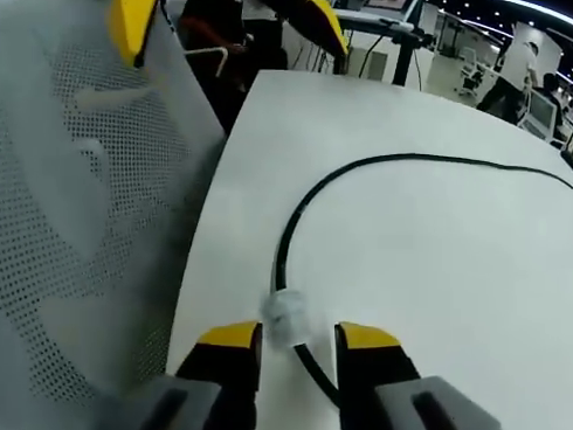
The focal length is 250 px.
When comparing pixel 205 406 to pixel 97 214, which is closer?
pixel 205 406

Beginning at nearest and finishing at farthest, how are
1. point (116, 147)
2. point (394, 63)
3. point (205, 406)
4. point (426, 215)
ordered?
point (205, 406)
point (116, 147)
point (426, 215)
point (394, 63)

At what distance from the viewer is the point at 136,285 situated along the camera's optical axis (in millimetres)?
152

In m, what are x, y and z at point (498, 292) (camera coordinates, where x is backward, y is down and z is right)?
(-0.143, 0.067, 0.178)

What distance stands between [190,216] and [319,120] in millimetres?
201

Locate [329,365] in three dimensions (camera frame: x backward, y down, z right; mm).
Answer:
(-119, 85, 23)

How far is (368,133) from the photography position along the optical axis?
289mm

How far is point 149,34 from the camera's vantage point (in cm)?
16.3

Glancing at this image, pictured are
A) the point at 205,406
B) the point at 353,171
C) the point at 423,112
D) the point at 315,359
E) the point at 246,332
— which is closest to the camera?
the point at 205,406

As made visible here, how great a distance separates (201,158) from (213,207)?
0.251ft

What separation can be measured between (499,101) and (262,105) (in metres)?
3.829

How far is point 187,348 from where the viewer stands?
121 millimetres

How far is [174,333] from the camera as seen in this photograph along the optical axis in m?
0.126

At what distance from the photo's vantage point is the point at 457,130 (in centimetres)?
33.8

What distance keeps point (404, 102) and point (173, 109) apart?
1.276ft

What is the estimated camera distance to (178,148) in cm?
21.3

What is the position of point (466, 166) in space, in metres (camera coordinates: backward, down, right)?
(-0.263, -0.066, 0.240)

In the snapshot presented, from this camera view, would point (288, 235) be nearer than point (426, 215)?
Yes

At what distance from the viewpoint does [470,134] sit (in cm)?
33.5

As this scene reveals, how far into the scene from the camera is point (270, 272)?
15.8cm

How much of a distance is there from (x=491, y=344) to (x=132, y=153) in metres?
0.314

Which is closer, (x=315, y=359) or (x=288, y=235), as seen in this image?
(x=315, y=359)

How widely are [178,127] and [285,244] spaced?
0.509ft
